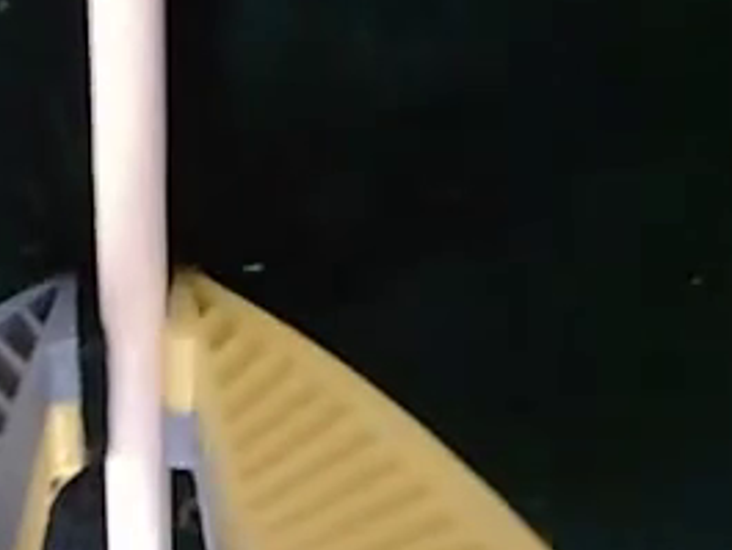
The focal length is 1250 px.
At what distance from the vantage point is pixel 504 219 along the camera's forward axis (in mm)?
112

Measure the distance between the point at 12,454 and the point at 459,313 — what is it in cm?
4.2

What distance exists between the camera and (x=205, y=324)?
11.1 cm

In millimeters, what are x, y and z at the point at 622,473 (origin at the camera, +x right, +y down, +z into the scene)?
(24, 18, 128)

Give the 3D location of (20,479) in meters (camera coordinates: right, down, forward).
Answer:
(-0.027, 0.016, 0.098)

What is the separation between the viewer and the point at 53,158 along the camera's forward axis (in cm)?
10.5

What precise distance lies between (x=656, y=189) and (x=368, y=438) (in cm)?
3.3

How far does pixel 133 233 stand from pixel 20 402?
0.057 feet

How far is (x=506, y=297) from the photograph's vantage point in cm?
11.6

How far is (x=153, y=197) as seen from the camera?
0.108 m

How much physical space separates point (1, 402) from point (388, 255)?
3.6 cm

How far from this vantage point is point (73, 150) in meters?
0.105

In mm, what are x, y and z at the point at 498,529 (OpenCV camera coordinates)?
(9, 18, 96)

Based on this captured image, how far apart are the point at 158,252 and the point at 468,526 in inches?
1.35

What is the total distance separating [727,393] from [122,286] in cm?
5.6

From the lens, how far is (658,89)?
108 mm

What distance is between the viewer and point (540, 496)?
0.128 m

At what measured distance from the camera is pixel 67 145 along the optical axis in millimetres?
104
